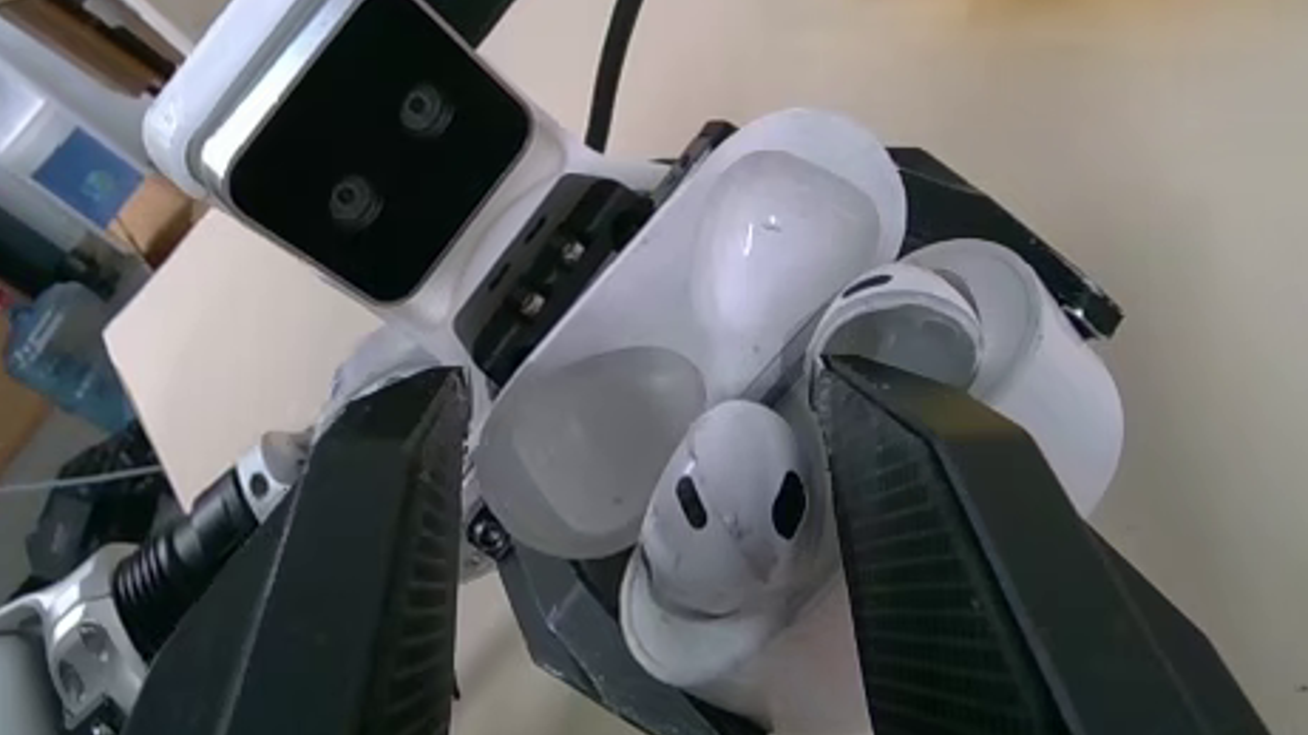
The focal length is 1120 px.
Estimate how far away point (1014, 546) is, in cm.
6.6
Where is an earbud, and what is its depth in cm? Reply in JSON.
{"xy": [727, 509], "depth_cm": 10.7}
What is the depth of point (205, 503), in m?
0.28
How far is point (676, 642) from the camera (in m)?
0.12
